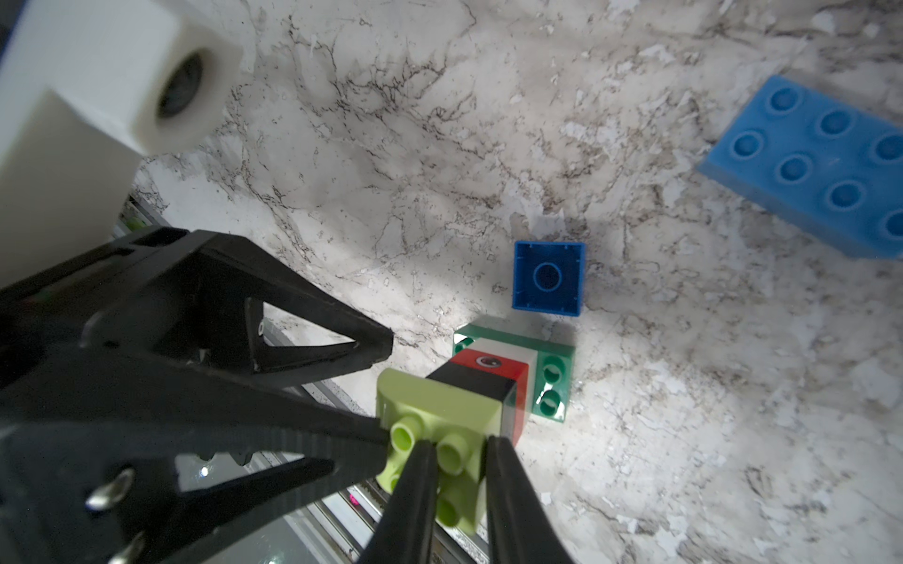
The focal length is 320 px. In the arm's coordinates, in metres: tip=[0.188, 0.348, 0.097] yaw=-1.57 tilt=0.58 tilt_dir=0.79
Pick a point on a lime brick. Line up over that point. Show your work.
Lime brick: at (440, 406)
Where the gripper would land: (526, 365)
Gap right in the picture ≈ -0.006 m
Gap up in the picture ≈ 0.015 m (measured in the arm's xy plane; from this camera angle, the point appears below the landing spot)
Picture right, in the arm's axes = (cos(yaw), sin(yaw)) = (cos(-1.57), sin(-1.57)) = (0.001, -1.000)
Picture up, in the arm's axes = (-sin(yaw), cos(yaw)) = (1.000, 0.001)
Move = gap right × picture right + gap up × picture up = -0.006 × (0.001, -1.000) + 0.015 × (1.000, 0.001) = (0.015, 0.006) m
Goal = tip + move = (0.188, 0.348) + (0.015, 0.006) = (0.203, 0.354) m
Distance to move = √(0.015² + 0.006²) = 0.016 m
Lined up to begin with (within 0.02 m)? 0.016 < 0.02, so yes
